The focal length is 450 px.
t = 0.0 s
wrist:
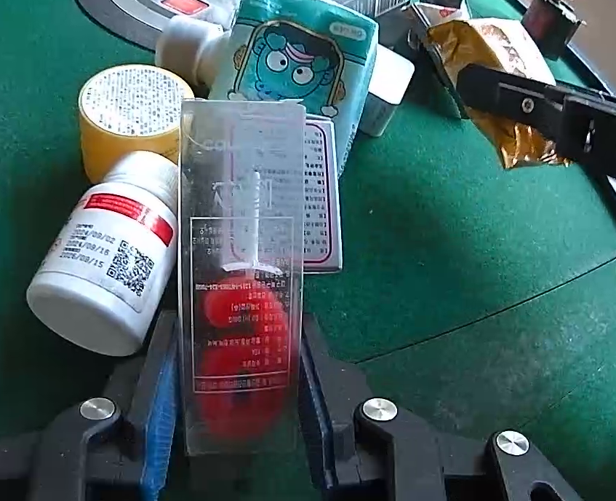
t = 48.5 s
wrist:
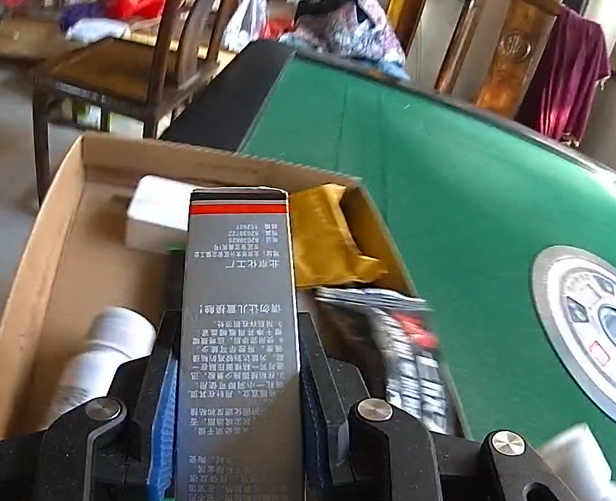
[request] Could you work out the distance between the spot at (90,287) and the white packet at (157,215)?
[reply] about 5.5 cm
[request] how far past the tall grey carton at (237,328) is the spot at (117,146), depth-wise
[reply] about 16.6 cm
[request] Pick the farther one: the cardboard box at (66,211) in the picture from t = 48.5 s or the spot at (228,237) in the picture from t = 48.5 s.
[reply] the cardboard box at (66,211) in the picture from t = 48.5 s
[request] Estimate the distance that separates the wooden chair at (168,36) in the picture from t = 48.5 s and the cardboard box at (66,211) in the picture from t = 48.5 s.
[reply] about 75.0 cm
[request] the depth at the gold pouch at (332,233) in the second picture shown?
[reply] about 26.1 cm
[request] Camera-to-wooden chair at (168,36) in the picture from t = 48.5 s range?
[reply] about 83.4 cm
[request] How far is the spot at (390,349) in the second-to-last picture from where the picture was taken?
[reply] about 15.6 cm
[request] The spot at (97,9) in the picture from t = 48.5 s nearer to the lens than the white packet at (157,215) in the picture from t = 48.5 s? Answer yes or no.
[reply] no
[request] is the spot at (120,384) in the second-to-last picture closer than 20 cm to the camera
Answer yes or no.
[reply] yes
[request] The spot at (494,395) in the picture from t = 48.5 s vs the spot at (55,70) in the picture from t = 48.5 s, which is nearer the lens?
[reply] the spot at (494,395) in the picture from t = 48.5 s
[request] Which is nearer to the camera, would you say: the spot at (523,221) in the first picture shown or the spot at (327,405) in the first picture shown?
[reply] the spot at (327,405) in the first picture shown
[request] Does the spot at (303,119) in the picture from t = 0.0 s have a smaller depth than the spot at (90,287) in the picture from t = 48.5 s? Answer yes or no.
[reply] yes
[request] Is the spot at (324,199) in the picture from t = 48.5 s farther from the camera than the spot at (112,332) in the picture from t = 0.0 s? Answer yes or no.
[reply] yes
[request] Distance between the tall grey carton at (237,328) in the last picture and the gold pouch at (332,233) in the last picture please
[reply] about 16.8 cm
